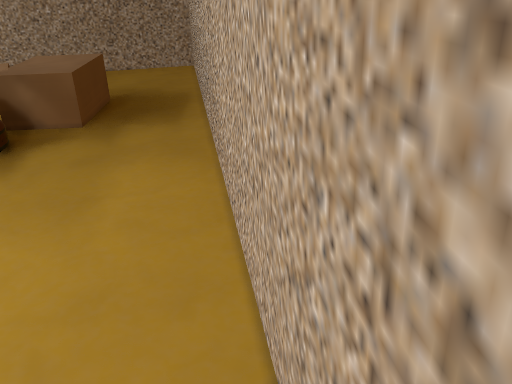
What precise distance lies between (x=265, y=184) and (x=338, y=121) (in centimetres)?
62.5

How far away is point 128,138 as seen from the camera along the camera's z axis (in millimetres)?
3367

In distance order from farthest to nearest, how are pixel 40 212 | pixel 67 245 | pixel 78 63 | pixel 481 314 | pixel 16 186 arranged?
pixel 78 63 > pixel 16 186 > pixel 40 212 > pixel 67 245 > pixel 481 314

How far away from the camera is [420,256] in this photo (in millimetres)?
400

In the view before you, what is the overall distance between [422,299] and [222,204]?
1.99 meters

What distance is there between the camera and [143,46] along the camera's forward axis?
565.3cm

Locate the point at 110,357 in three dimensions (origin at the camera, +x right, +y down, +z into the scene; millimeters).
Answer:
(-447, 509, 1456)

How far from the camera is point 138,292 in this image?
5.729 ft

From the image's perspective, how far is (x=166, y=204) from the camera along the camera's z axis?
2.40 m

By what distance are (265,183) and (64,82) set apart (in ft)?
9.28

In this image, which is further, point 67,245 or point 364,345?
point 67,245

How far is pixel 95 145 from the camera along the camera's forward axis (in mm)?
3256

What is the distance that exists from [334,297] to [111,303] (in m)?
1.22

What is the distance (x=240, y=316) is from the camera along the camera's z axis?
1606 mm

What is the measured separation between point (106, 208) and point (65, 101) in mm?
1560

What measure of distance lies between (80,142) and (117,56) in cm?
268.4

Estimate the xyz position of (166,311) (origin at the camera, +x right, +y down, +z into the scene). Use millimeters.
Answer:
(-311, 415, 1643)

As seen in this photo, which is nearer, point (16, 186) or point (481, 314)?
point (481, 314)

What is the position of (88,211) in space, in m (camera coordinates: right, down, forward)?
(-0.833, 0.097, 2.356)

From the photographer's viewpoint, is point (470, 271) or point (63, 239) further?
point (63, 239)

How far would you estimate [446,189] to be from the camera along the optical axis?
1.143 ft

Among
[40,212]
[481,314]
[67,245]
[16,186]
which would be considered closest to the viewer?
[481,314]

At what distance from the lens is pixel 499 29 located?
0.898 ft
